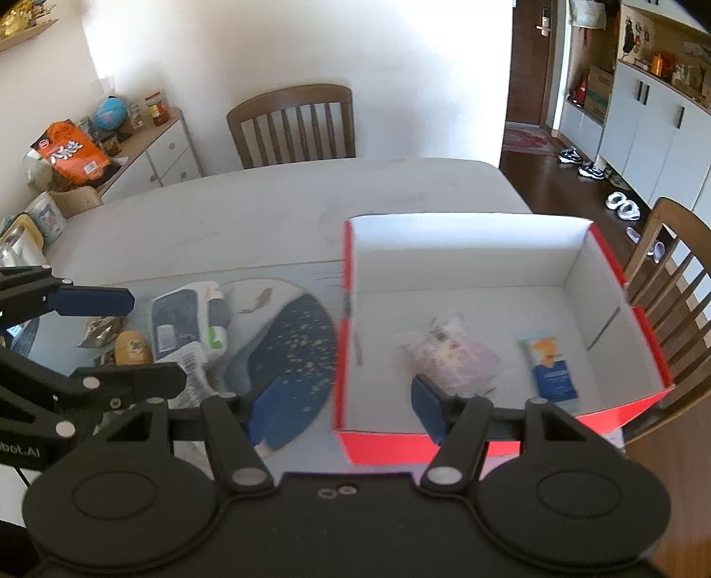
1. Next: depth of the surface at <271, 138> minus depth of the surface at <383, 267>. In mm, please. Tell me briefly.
The range offset of the surface at <271, 138> beyond the surface at <383, 267> is 737 millimeters.
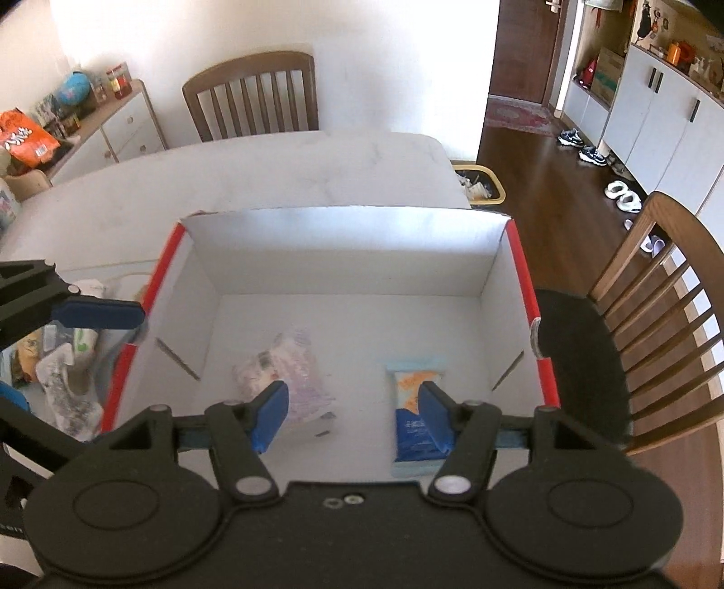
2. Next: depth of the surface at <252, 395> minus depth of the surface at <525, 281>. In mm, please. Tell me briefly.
The range offset of the surface at <252, 395> beyond the surface at <525, 281> is 36 millimeters.
